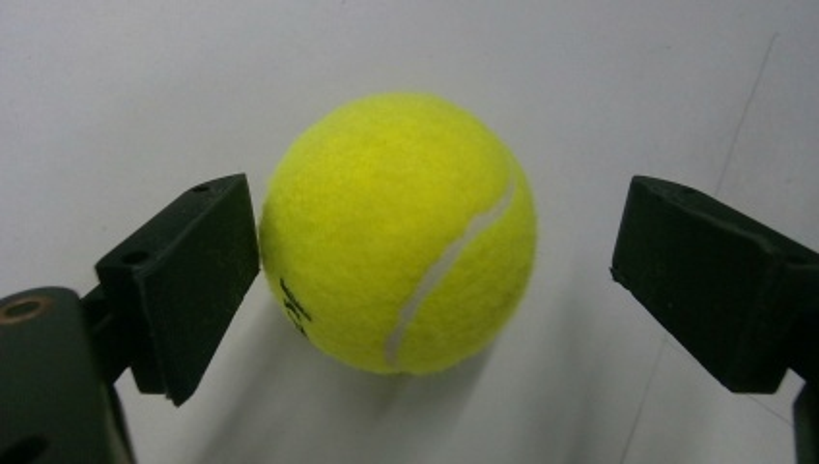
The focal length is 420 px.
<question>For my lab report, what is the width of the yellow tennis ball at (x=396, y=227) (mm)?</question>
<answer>55</answer>
